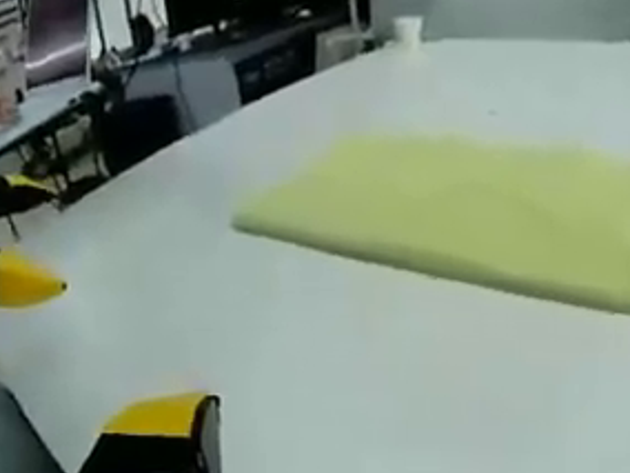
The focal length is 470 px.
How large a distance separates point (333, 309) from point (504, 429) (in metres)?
0.139

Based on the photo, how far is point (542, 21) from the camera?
7.465ft

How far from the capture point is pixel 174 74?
2448 millimetres

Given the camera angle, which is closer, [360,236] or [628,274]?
[628,274]

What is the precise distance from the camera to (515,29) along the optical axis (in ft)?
7.862

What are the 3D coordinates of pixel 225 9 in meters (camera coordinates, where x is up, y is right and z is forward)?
(1.459, -0.690, 2.867)

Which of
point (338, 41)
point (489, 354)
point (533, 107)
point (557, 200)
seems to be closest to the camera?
point (489, 354)

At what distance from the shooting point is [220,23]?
2872 mm

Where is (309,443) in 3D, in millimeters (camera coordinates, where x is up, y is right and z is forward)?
(-101, -8, 218)

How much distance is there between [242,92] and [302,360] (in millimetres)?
2201

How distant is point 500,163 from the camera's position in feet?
1.378

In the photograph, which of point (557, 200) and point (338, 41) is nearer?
point (557, 200)

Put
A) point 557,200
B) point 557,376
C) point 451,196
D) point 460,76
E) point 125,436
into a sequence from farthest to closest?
point 460,76, point 451,196, point 557,200, point 557,376, point 125,436

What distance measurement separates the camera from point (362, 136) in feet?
1.861

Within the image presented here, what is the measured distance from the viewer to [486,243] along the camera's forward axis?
30.9cm

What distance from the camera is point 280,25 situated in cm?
246.1

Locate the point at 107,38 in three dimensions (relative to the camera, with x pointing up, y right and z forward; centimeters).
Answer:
(250.1, -304.2, 562.4)

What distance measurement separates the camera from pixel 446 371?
233 millimetres

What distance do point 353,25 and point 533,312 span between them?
267.1cm

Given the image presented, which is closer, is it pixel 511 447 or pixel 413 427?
pixel 511 447

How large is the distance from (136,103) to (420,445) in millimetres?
2822

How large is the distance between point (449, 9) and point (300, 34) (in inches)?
34.06

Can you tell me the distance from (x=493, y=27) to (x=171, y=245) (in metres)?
2.615
